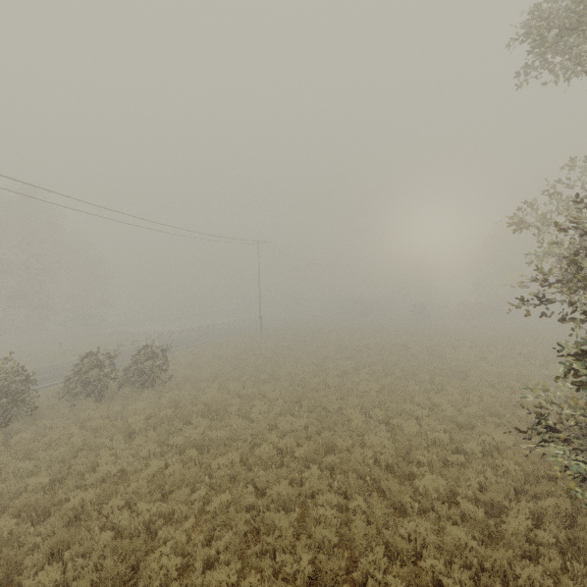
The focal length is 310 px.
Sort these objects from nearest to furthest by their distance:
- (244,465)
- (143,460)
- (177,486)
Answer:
(177,486), (244,465), (143,460)

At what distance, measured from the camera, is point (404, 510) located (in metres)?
7.65

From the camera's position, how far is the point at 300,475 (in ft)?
30.4

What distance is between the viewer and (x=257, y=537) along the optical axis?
24.1 ft

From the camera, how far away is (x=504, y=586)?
5.85 metres

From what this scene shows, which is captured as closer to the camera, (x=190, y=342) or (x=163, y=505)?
(x=163, y=505)

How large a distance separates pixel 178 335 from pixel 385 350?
3174 cm

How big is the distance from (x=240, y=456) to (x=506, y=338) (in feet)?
88.3

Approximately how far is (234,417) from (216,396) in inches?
84.0

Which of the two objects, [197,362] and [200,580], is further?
[197,362]

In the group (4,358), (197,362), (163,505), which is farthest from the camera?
(197,362)

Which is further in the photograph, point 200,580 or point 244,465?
point 244,465

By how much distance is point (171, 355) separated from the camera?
92.5 feet

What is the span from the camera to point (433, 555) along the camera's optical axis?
6229mm

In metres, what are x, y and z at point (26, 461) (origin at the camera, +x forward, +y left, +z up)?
(10.21, 8.56, -5.42)

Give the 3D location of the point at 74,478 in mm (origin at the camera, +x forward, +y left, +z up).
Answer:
(9416, 6487, -5487)

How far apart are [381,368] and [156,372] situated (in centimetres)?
1361

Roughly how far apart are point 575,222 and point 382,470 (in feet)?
24.3

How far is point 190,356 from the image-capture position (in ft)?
93.2
